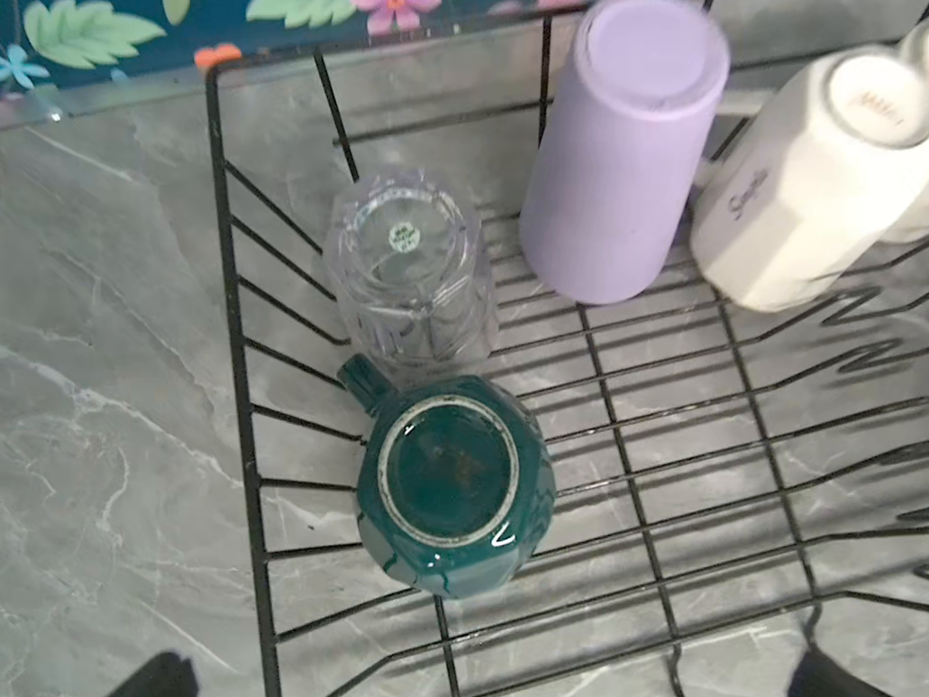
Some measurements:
Query: If objects are stored in an array ordered by image column, with index 0 at the left, which gets the last index: the green mug or the lilac tumbler?
Result: The lilac tumbler
Query: In the horizontal range covered by the lilac tumbler and the green mug, is the green mug at the right or left end?
Result: Left
